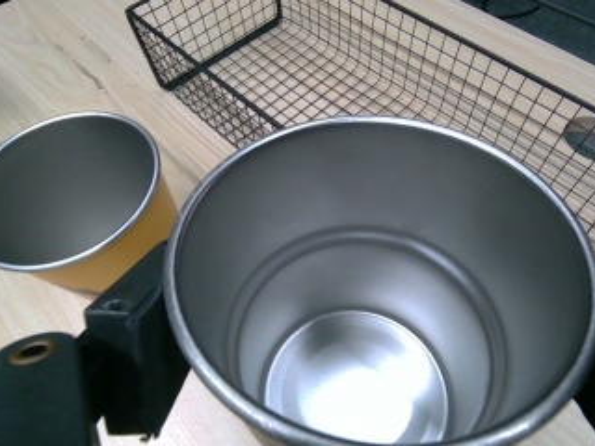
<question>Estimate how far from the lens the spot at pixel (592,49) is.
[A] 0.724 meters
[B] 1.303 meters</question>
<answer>[B]</answer>
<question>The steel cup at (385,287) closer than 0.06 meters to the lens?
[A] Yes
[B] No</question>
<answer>[B]</answer>
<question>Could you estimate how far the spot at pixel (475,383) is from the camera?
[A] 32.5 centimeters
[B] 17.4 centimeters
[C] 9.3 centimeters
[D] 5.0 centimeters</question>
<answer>[C]</answer>
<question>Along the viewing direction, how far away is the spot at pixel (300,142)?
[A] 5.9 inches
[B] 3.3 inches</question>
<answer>[B]</answer>
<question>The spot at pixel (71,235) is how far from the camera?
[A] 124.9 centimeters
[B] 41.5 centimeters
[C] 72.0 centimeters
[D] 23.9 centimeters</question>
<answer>[D]</answer>
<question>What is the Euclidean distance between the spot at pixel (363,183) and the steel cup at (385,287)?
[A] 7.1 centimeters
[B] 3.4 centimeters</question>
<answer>[B]</answer>
